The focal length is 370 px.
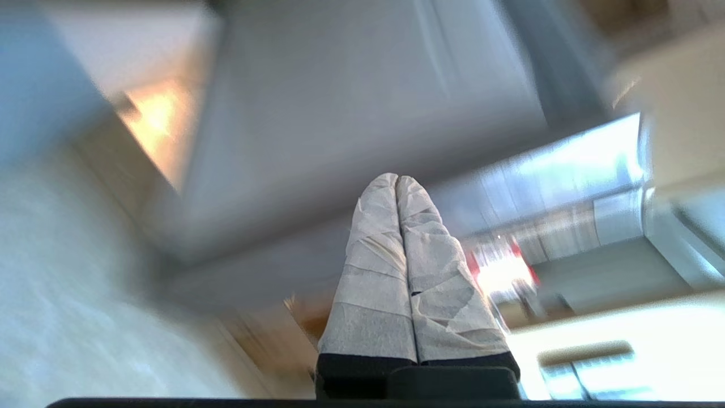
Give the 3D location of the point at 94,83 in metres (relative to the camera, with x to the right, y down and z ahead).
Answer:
(-0.402, -0.187, 0.573)

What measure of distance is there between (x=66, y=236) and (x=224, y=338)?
60.7 centimetres

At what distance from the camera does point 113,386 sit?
1.01 metres

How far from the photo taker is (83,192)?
111.6cm

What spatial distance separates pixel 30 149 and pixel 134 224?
599 millimetres

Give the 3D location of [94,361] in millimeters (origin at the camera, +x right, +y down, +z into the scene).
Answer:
(-698, 415, 991)

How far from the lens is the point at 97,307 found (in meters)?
1.05

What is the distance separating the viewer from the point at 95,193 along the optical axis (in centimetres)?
113.2

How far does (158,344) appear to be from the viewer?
115.4 cm

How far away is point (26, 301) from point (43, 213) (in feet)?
0.79

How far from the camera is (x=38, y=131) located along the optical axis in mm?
614

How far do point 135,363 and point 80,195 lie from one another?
519 mm

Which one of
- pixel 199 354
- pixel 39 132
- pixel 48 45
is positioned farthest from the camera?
pixel 199 354

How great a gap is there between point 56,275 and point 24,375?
0.816 ft

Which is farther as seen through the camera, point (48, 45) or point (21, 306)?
point (21, 306)

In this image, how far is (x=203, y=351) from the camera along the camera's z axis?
50.40 inches

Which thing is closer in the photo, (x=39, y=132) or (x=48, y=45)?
(x=48, y=45)

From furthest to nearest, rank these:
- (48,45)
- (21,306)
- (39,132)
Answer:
(21,306), (39,132), (48,45)

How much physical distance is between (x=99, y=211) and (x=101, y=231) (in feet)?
0.22

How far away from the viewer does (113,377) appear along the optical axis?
1.01m

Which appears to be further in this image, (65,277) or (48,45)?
(65,277)

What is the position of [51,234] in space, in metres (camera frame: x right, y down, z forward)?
(-0.834, 0.081, 1.023)

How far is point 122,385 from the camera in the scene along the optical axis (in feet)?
3.35
